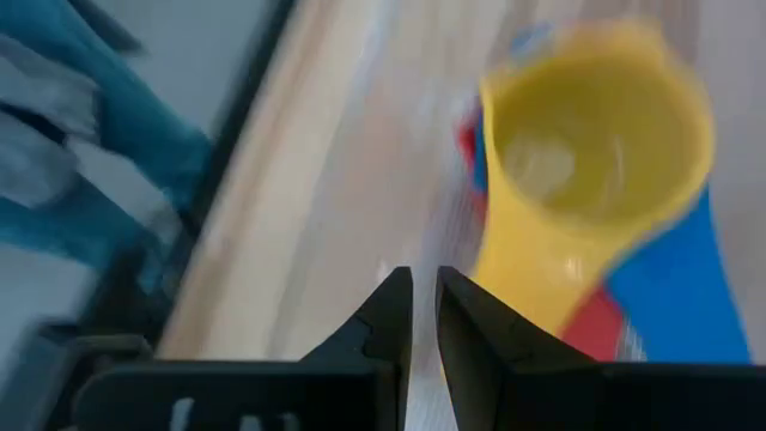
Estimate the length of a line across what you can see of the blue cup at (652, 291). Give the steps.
Physical size: about 3.7 cm
Edge pixels: (614, 301), (724, 274)
Apparent size = sqrt((724 - 614)^2 + (301 - 274)^2) = 113 px
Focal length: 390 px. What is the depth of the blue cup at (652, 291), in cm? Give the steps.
Distance = focal length * physical size / apparent size = 390 * 3.7 / 113 = 12.8 cm
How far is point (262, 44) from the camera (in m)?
0.250
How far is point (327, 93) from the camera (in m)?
0.234
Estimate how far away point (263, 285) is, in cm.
21.1
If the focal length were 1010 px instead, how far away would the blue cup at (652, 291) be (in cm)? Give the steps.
Distance = focal length * physical size / apparent size = 1010 * 3.7 / 113 = 33.1 cm
